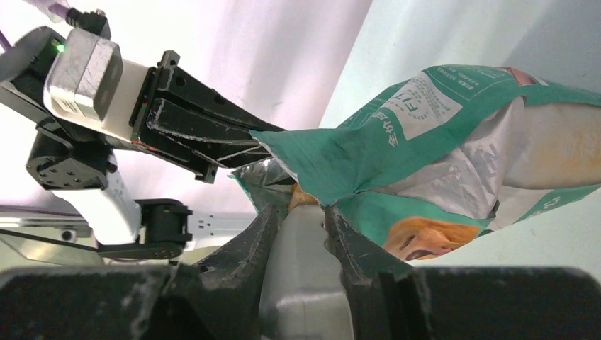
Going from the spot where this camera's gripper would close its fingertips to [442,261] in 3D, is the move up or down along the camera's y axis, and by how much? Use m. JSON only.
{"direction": "down", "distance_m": 0.124}

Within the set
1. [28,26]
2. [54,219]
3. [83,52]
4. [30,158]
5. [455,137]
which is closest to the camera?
[83,52]

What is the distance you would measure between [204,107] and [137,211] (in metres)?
0.316

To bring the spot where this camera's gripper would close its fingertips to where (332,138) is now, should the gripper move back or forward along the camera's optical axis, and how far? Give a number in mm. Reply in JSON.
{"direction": "forward", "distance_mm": 37}

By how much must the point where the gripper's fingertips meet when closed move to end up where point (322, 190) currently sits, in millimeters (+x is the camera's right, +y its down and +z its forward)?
(10, -8, 8)

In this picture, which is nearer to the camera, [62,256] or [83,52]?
[83,52]

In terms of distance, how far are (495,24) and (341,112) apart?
37.9 cm

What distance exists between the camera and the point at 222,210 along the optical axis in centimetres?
95.6

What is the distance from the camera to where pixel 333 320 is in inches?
2.90

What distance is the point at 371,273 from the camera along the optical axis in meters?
0.067

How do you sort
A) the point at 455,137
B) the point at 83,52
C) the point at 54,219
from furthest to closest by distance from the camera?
the point at 54,219, the point at 455,137, the point at 83,52

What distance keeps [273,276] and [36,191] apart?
89.2cm

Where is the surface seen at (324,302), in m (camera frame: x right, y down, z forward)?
(0.005, 0.033, 0.075)

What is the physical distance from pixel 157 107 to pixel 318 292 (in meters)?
0.192

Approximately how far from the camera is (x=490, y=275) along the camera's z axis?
33 millimetres

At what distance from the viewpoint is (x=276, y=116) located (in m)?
0.839

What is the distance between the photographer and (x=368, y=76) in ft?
2.240

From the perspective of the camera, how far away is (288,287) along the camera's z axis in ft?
0.265

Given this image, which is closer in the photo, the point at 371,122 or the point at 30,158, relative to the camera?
the point at 371,122

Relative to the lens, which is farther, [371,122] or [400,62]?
[400,62]

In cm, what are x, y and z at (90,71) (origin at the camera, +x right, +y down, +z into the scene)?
(-12.3, -5.7, 17.5)

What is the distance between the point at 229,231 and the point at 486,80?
48.7cm

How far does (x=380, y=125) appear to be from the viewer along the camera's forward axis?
0.636ft

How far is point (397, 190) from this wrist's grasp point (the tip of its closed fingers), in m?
0.080

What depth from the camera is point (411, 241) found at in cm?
21.2

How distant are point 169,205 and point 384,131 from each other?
18.21 inches

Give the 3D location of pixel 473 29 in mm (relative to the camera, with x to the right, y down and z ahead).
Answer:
(263, -219, 467)
